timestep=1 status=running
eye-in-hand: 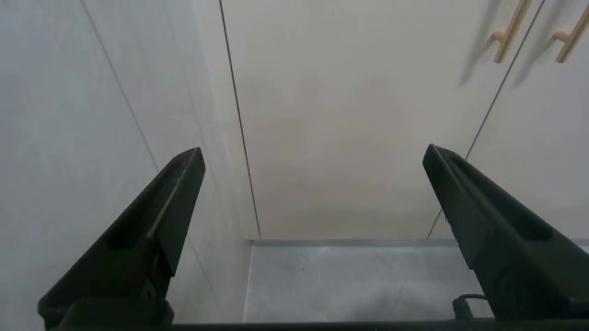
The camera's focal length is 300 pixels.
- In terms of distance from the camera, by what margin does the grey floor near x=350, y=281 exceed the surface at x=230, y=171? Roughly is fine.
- The distance from the camera to the grey floor near x=350, y=281 exceeds that to the surface at x=230, y=171 by 137 mm.
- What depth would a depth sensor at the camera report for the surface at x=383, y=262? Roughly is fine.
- The estimated depth of the surface at x=383, y=262 from the camera is 761 mm.
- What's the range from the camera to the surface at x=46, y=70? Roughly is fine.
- The z-distance from the camera to the surface at x=46, y=70 is 157 mm.
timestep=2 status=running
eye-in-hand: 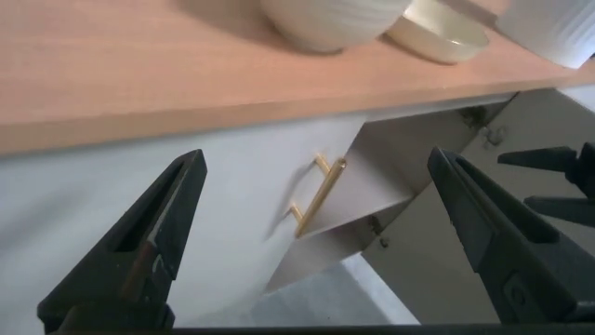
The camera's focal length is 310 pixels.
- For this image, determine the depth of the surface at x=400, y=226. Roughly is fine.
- In camera coordinates, the surface at x=400, y=226 has a depth of 818 mm.
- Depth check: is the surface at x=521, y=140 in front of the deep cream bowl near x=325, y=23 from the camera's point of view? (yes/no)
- No
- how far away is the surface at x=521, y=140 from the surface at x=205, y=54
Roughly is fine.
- The distance from the surface at x=205, y=54 to the surface at x=521, y=140 is 561 mm.
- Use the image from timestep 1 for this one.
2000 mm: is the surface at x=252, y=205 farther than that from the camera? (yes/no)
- No
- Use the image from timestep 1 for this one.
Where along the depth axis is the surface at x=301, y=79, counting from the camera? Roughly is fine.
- Seen from the camera, the surface at x=301, y=79 lies at a depth of 431 mm.
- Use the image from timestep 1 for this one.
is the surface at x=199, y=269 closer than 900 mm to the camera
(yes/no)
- Yes
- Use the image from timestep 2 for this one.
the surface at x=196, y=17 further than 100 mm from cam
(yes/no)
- Yes
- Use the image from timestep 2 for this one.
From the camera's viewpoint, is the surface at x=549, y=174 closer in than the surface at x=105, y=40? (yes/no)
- No
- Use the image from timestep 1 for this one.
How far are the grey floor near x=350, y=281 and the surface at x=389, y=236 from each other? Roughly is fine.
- The grey floor near x=350, y=281 and the surface at x=389, y=236 sit about 145 mm from each other.
